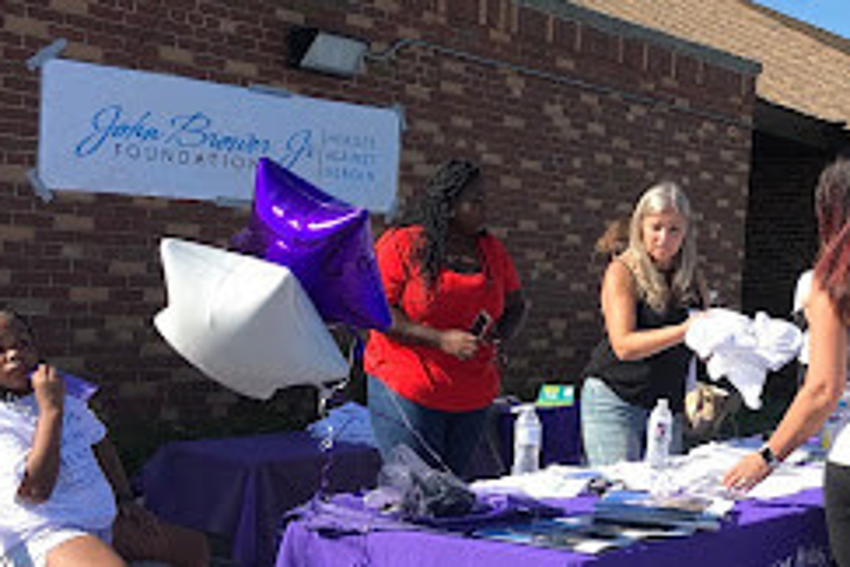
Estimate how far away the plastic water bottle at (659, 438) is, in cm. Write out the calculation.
Edges: (662, 398), (657, 469)
Real size ≈ 24.3 cm
Apparent size = √((662 - 657)² + (469 - 398)²) = 71 px
Focal length ≈ 1350 px
Distance from the camera = focal length · real size / apparent size = 1350 · 24.3 / 71 = 462.0 cm
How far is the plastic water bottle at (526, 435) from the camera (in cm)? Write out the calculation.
Edges: (528, 404), (525, 474)
Real size ≈ 25.2 cm
Apparent size = √((528 - 525)² + (474 - 404)²) = 70 px
Distance from the camera = focal length · real size / apparent size = 1350 · 25.2 / 70 = 486.0 cm
